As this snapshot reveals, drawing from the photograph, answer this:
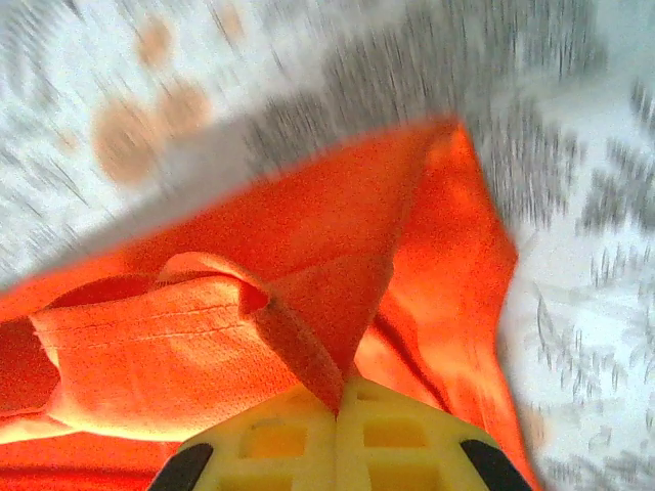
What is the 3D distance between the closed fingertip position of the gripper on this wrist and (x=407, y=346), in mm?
95

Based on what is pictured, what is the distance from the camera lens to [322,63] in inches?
6.99

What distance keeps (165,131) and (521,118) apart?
171 mm

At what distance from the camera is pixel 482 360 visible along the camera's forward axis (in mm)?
172

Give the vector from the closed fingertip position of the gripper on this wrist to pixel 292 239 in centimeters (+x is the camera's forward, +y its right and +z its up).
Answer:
(8.2, -1.8, 3.8)

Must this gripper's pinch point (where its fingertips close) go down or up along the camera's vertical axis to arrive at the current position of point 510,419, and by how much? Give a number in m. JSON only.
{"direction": "down", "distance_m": 0.041}

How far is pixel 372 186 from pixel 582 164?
0.267 ft

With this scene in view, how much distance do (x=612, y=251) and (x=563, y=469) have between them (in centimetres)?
9.9

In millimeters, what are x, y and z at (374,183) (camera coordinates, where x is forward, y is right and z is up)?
(165, 18, 25)

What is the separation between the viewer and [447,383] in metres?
0.18

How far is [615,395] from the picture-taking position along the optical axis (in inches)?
6.39

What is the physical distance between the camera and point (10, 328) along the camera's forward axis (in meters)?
0.25

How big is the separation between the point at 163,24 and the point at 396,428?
21.6cm

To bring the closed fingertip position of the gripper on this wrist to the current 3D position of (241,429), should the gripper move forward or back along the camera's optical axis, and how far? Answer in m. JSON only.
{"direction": "back", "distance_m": 0.026}

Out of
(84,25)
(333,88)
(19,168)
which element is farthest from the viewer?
(19,168)

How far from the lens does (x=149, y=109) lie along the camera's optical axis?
210mm

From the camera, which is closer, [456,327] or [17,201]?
[456,327]

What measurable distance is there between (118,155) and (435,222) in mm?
177

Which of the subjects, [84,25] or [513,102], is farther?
[84,25]

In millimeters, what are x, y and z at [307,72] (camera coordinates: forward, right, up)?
(180, -10, 78)

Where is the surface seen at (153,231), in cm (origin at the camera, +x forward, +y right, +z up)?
(22.3, -10.0, 0.8)

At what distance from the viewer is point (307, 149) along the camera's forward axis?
0.19m

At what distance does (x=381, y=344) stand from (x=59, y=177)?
21.3cm

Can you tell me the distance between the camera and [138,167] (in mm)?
219

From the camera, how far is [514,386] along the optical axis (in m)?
0.17

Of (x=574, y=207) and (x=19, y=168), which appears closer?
(x=574, y=207)

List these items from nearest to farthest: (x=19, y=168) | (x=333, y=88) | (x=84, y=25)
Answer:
(x=333, y=88), (x=84, y=25), (x=19, y=168)
